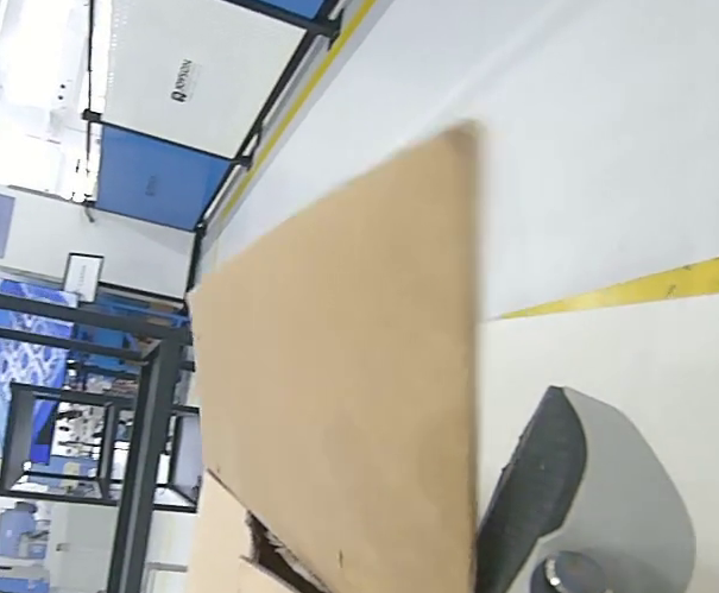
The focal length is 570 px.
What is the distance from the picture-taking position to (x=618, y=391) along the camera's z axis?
0.29 metres

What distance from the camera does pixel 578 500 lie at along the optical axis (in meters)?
0.08

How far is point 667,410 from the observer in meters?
0.27

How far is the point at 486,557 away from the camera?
9.2 cm

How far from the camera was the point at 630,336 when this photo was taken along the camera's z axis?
0.29 m

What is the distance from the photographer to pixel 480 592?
9.1 cm

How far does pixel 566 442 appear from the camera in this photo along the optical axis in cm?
9.0

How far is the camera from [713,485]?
23.9 cm
